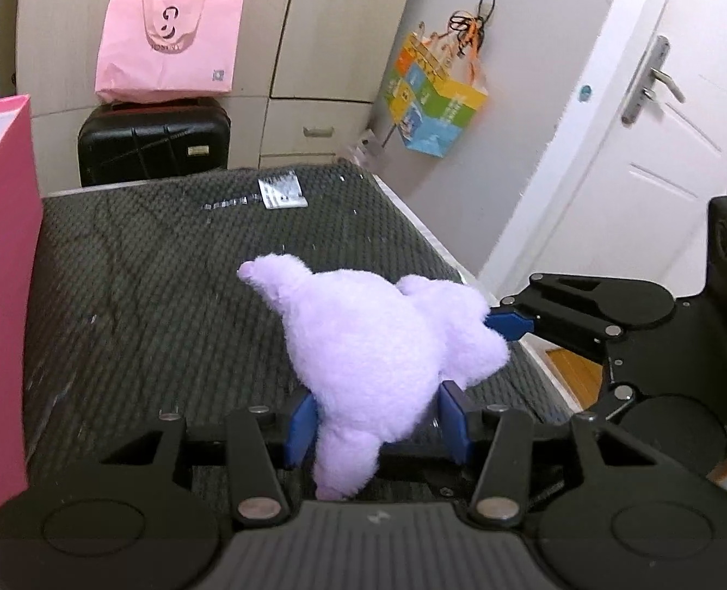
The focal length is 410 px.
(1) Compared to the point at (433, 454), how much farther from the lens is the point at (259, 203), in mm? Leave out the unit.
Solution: 222
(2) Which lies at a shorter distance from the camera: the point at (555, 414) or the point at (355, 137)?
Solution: point at (555, 414)
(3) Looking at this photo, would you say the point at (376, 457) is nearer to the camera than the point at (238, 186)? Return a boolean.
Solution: true
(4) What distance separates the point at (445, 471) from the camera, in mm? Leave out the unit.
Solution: 122
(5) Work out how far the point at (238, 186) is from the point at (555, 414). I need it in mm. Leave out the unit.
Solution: 335
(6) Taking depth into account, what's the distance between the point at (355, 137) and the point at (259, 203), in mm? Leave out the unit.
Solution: 994
